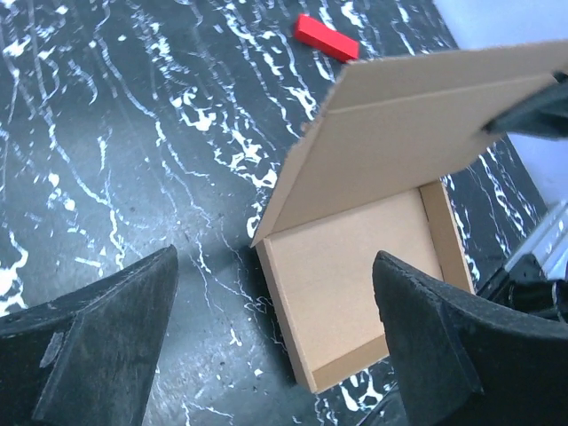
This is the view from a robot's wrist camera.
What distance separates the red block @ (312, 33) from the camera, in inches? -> 16.3 inches
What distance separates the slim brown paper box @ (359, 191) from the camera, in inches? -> 11.4 inches
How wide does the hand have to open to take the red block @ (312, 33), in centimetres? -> 3.0 centimetres
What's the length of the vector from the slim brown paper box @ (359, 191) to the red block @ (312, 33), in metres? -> 0.235 metres
